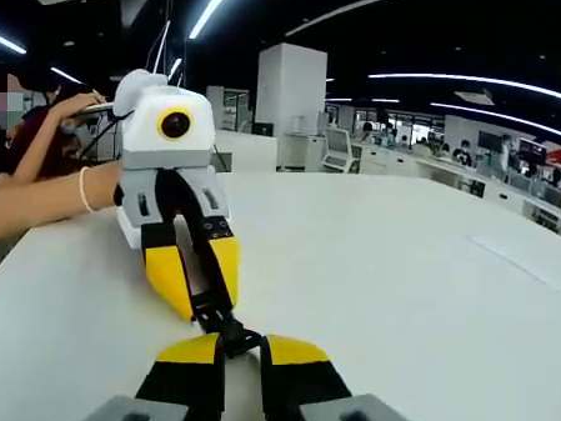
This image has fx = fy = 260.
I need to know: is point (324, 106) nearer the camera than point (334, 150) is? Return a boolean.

False

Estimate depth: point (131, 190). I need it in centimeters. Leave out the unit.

18.1

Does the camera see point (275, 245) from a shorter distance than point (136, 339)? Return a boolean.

False

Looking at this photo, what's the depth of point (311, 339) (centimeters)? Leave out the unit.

14.3

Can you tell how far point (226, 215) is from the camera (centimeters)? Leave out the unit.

20.5

